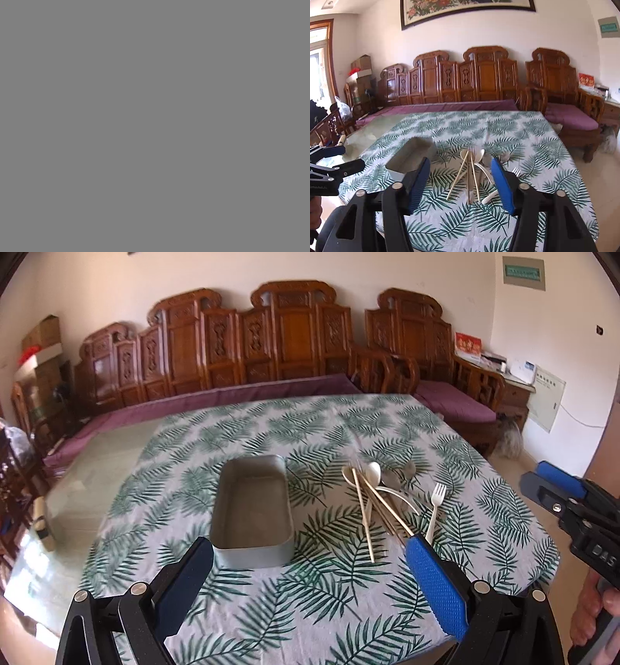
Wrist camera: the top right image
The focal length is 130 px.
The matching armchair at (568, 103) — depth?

About 118.8 cm.

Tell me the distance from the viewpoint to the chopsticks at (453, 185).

About 34.8 cm.

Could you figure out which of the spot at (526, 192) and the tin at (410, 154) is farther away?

The tin at (410, 154).

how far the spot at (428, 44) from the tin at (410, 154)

About 153.2 cm.

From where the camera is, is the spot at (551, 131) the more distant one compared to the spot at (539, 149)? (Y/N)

Y.

